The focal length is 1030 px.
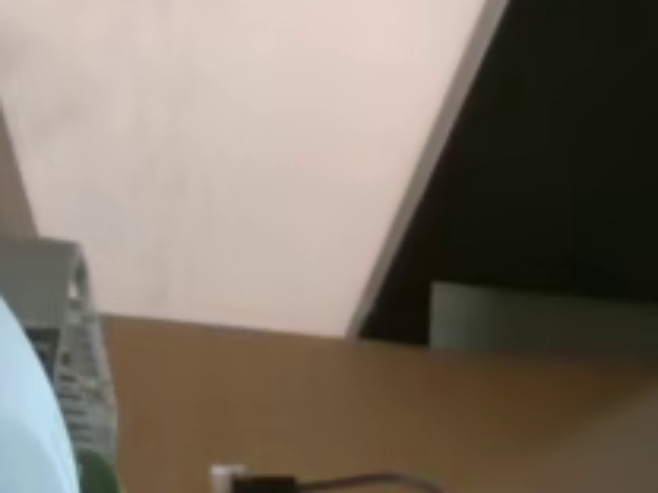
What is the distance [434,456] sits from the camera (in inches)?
49.36

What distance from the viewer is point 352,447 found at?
124.0cm

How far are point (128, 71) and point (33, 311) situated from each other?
22.5 cm

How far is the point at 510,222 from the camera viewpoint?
4.455ft

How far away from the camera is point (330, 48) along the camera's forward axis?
2.523 feet

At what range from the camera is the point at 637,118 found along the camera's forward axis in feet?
4.698

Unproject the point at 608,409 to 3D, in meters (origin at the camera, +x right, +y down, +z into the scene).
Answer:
(0.316, 0.194, 1.312)

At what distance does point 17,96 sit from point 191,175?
0.182 m

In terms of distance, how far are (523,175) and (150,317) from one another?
0.489m

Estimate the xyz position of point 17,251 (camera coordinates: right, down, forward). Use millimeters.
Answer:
(-216, 2, 692)

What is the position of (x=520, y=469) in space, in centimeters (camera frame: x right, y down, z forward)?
(21.2, 26.0, 126.5)

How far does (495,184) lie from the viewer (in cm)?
136.8

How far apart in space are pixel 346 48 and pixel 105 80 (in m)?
0.188

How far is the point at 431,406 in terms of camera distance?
127.8 cm

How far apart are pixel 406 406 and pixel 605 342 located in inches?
13.89

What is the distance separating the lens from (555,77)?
56.32 inches

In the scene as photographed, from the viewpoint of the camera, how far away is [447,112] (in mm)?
841
